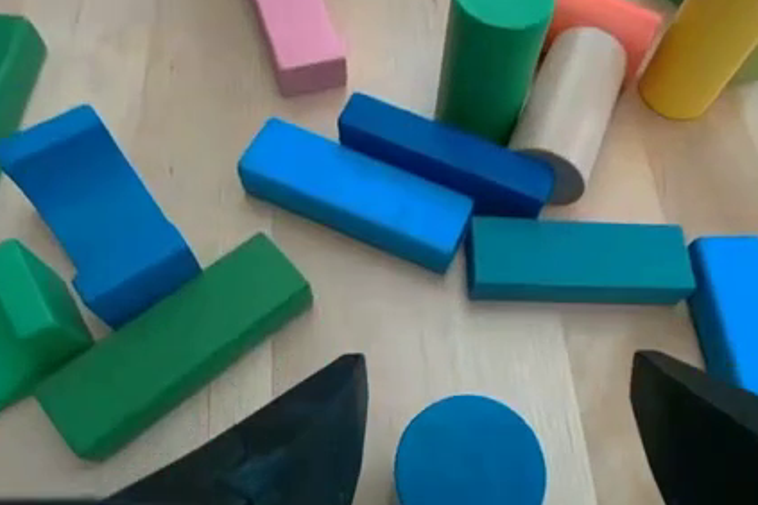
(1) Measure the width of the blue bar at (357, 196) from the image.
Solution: Maybe 0.025 metres.
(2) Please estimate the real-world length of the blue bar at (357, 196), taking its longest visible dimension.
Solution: I'd put the blue bar at (357, 196) at 0.074 metres.
